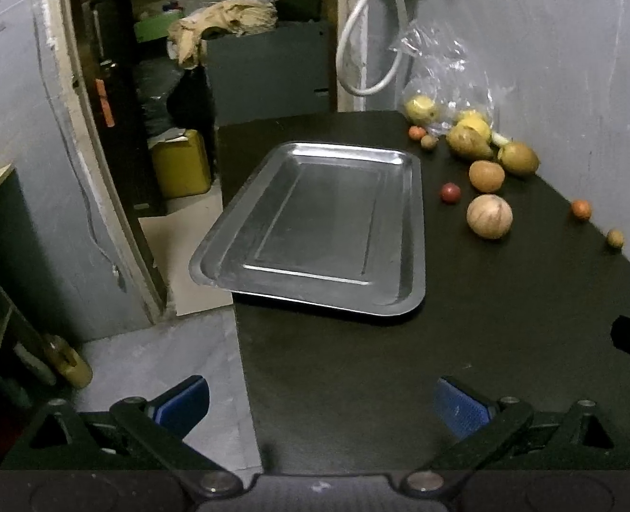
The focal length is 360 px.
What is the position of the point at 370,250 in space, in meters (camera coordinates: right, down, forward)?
(0.055, -0.006, 0.343)

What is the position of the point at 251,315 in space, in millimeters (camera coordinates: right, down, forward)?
(-52, 48, 283)

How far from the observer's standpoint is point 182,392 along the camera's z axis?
0.371 ft

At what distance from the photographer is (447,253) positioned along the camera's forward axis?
0.336 meters

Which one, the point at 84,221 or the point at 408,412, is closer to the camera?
the point at 408,412

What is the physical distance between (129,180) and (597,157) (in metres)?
1.851

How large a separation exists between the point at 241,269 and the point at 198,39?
1346 millimetres

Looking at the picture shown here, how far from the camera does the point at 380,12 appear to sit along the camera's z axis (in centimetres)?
74.0

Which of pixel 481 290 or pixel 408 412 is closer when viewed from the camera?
pixel 408 412

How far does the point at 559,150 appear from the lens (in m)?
0.428

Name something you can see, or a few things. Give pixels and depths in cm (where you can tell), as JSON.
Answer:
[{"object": "small red fruit", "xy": [450, 192], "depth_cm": 39.5}, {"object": "large pale round fruit", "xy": [489, 216], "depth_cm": 33.4}, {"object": "black desk", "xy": [414, 354], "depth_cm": 25.0}, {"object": "bare metal tray", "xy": [319, 223], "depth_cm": 37.8}, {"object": "clear plastic bag", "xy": [443, 78]}, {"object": "orange-brown fruit", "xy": [487, 176], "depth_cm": 40.5}]

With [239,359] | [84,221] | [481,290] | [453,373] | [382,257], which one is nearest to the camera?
[453,373]

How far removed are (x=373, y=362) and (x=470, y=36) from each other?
0.646 metres

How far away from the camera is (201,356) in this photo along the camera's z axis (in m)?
1.110

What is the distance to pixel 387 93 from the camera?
893 mm

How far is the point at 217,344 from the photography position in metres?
1.150

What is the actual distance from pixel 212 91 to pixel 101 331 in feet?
3.222

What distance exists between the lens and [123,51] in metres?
1.262
